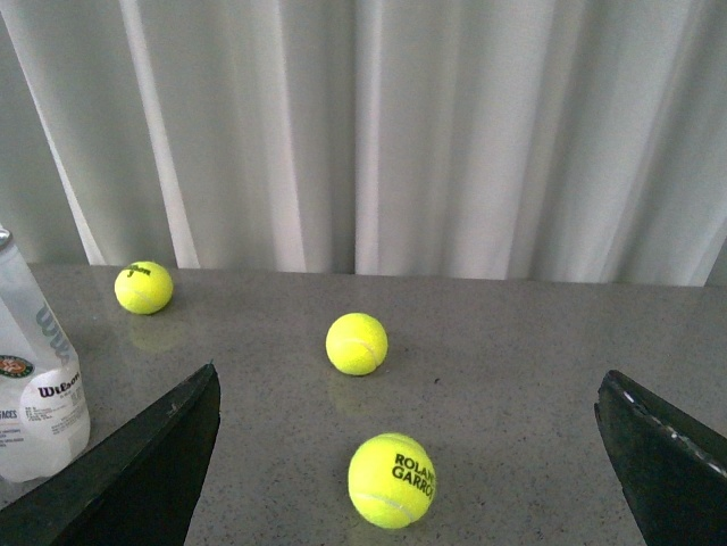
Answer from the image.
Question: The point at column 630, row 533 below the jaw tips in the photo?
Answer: Yes.

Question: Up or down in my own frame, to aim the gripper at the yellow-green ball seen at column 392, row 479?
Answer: Move down.

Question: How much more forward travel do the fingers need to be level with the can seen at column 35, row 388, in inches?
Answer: Something like 7.0in.

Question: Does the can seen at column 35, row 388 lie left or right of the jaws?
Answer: left

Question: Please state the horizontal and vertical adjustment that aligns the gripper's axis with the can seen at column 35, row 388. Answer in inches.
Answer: Shift 10.2in left and 6.8in down.

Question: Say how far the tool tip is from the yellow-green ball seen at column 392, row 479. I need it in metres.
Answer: Distance is 0.250m.

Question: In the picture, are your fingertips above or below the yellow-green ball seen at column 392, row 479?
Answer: In the picture, the fingertips are above the yellow-green ball seen at column 392, row 479.

